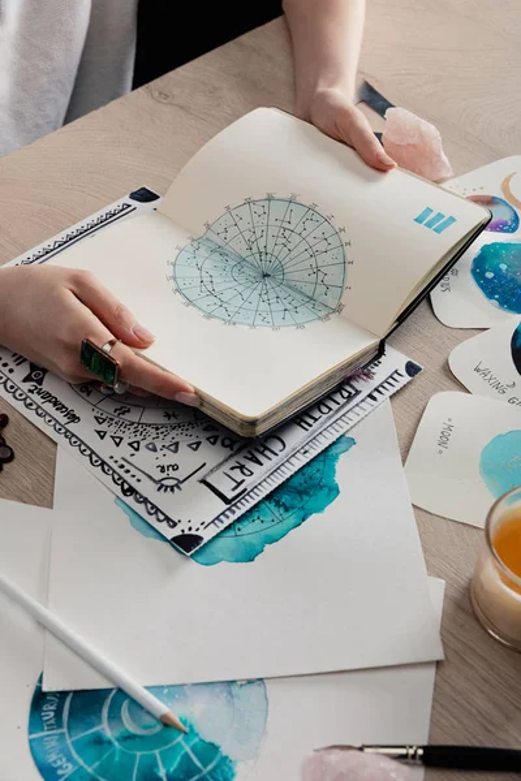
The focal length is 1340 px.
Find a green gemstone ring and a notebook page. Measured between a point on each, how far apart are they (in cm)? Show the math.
Green gemstone ring: pixel (100, 361), depth: about 75.4 cm
Notebook page: pixel (319, 212), depth: about 82.5 cm
Offset in the image plane: about 15.7 cm
Depth offset = 82.5 - 75.4 = 7.1 cm
Distance = sqrt(offset in the image plane^2 + depth offset^2) = sqrt(15.7^2 + 7.1^2) = 17.2 cm
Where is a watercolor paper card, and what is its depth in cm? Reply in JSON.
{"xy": [248, 575], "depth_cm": 69.8}
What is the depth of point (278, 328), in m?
0.781
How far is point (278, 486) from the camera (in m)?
0.736
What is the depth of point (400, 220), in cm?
80.6
